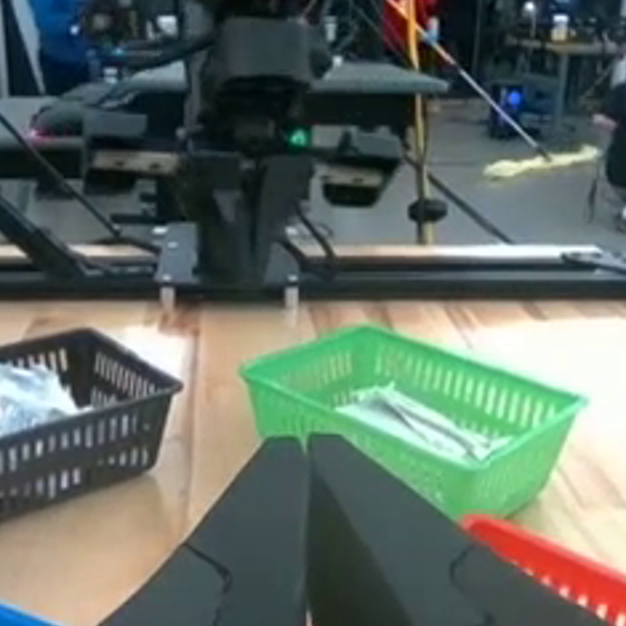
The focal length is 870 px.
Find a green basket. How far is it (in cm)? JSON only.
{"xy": [496, 488], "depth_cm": 41.0}
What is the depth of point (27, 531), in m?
0.43
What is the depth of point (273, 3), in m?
0.47
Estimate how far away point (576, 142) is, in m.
4.29
